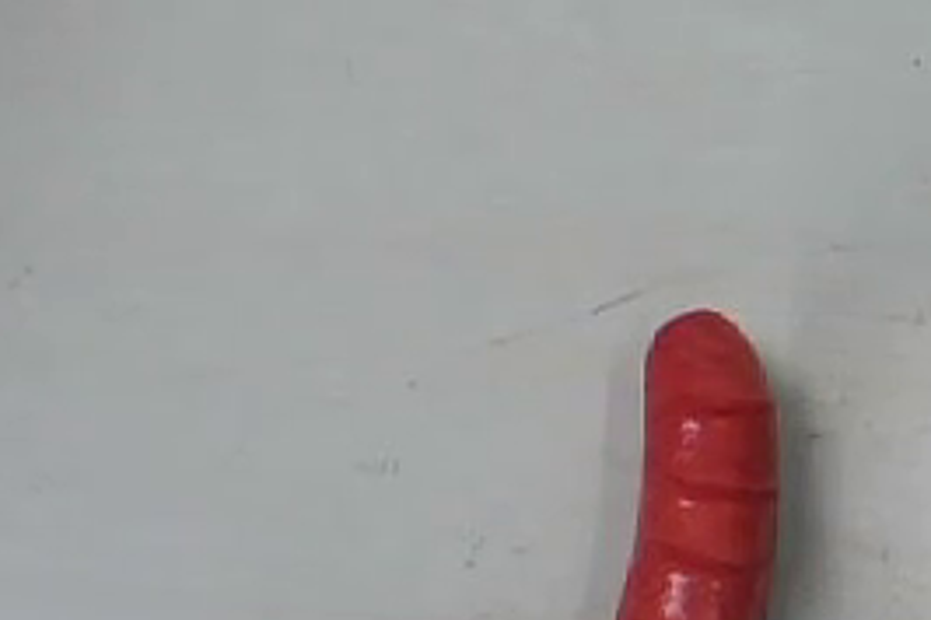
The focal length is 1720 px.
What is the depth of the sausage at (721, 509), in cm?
33.9
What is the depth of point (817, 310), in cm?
38.6
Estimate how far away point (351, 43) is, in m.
0.417
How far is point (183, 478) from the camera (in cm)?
36.9
